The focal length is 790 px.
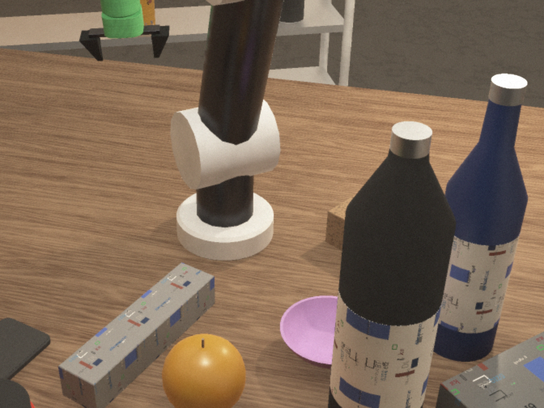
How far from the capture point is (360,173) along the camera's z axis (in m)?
1.156

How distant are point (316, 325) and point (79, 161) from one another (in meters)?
0.487

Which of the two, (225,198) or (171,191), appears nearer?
(225,198)

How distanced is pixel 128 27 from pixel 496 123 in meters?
0.632

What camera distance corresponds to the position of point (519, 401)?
74.6cm

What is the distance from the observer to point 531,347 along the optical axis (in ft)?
2.646

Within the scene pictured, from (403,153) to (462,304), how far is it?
26.1 cm

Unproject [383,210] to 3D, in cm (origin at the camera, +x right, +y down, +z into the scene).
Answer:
(8.5, 0.5, 61.1)

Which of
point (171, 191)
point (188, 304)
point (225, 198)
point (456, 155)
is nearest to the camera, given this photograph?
point (188, 304)

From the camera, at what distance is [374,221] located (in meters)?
0.615

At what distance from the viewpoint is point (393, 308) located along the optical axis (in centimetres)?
64.1

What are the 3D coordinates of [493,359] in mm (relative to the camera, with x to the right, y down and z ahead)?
(218, 153, 791)

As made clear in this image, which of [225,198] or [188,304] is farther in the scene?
[225,198]

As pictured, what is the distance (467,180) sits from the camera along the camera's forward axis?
74.5cm

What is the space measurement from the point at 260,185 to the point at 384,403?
18.93 inches

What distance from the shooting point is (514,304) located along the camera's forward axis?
3.015 ft

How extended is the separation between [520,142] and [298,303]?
1.843 feet

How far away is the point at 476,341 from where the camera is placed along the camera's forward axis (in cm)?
82.4

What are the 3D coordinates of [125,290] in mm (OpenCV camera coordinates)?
(-170, 101, 921)

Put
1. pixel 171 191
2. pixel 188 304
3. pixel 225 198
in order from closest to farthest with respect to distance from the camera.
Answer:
pixel 188 304
pixel 225 198
pixel 171 191

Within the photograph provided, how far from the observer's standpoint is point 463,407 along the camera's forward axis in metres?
0.742

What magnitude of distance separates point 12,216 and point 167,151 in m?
0.261
